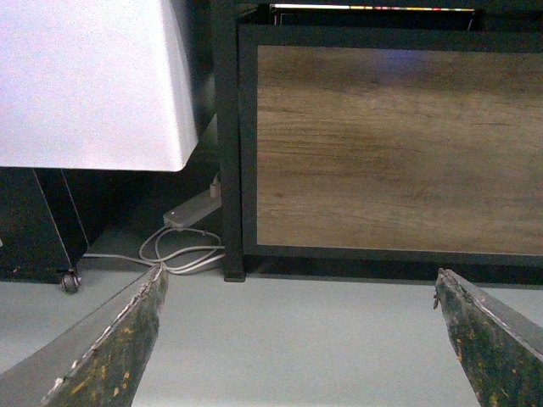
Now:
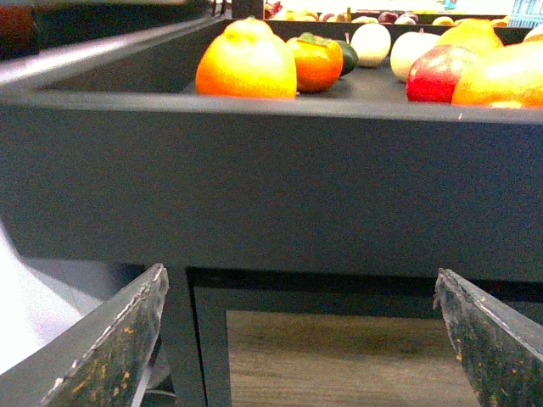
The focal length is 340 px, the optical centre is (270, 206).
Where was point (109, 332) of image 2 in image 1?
on the gripper
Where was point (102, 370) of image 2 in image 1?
on the gripper
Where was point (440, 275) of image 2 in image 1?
on the gripper
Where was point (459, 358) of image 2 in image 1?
on the gripper
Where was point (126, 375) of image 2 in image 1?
on the gripper
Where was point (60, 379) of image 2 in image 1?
on the gripper
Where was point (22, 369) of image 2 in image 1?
on the gripper
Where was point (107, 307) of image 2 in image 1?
on the gripper
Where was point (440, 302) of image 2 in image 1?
on the gripper
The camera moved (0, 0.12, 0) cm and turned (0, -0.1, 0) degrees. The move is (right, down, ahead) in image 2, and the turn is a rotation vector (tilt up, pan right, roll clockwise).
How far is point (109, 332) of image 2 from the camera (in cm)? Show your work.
Same point in image 1: it moves with the camera, so can't triangulate
Depth by eye ≈ 7.1 cm
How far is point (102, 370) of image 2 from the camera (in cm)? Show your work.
Same point in image 1: it moves with the camera, so can't triangulate
Depth by eye ≈ 6.9 cm
